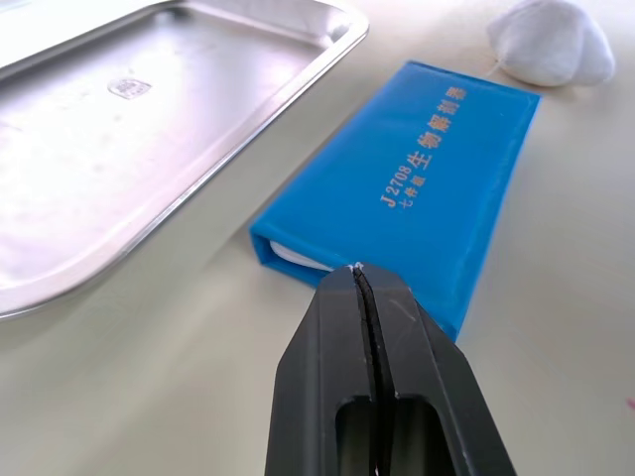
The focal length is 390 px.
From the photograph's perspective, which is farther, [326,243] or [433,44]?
[433,44]

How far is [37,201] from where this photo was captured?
18.1 cm

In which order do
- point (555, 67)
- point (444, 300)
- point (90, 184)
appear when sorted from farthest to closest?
1. point (555, 67)
2. point (90, 184)
3. point (444, 300)

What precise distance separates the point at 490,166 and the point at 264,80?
0.530 ft

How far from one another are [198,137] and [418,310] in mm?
184

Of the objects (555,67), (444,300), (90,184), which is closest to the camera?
(444,300)

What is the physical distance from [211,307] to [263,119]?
0.113 m

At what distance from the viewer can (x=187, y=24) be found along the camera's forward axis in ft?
1.081

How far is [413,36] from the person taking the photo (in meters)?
0.323

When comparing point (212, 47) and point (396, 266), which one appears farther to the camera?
point (212, 47)

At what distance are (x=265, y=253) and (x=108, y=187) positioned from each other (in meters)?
0.091

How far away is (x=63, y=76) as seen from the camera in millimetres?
265

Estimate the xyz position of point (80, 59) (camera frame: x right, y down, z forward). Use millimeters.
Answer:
(-177, -131, 284)

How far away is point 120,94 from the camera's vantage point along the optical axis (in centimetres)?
25.1

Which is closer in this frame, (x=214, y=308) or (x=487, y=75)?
(x=214, y=308)

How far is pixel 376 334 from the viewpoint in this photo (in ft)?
0.222

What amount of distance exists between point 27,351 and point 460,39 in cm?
35.7

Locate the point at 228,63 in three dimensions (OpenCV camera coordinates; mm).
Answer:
(-66, -126, 283)

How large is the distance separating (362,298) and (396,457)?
0.094 feet

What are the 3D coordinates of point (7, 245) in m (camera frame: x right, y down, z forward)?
(-0.131, 0.004, 0.161)

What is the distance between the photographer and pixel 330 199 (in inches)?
6.44

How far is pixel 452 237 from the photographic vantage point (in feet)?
0.499

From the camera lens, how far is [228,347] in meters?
0.140
